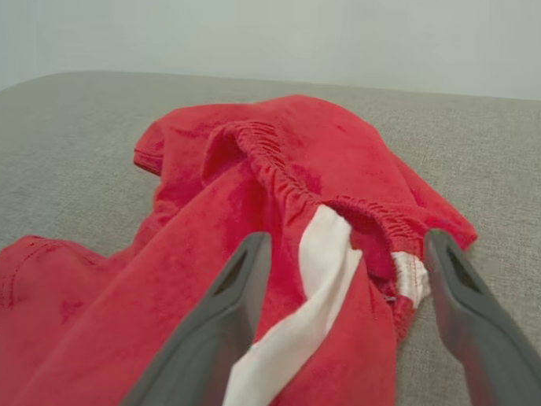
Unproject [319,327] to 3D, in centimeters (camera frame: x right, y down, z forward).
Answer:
(1.5, 3.9, 12.1)

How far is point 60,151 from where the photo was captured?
346 mm

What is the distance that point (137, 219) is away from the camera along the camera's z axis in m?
0.253

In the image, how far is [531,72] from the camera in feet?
1.411

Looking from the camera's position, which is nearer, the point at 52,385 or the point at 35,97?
the point at 52,385

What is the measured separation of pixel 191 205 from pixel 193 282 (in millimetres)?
31

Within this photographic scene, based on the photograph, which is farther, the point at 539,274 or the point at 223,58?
the point at 223,58

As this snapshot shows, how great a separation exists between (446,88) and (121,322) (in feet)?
1.631

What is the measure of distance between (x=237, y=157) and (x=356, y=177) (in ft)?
0.202

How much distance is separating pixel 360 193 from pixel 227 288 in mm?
112

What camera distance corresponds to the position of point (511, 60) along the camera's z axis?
434 mm

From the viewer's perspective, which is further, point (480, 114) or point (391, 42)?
point (391, 42)

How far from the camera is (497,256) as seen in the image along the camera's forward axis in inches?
6.83

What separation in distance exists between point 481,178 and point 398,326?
0.134m

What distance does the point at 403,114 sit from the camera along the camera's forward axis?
0.310m

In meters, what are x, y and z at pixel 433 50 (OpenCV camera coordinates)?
(0.213, -0.204, 0.479)

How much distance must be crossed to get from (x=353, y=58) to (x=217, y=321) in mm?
533

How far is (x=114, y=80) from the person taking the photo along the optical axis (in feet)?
1.637

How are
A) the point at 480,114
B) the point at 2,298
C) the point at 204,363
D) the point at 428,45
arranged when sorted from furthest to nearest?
the point at 428,45 → the point at 480,114 → the point at 2,298 → the point at 204,363

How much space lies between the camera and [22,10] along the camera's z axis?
821 mm

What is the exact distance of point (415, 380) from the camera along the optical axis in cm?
14.3

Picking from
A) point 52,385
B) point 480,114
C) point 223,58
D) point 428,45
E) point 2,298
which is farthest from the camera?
point 223,58

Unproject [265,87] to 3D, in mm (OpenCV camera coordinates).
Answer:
(-5, -117, 400)
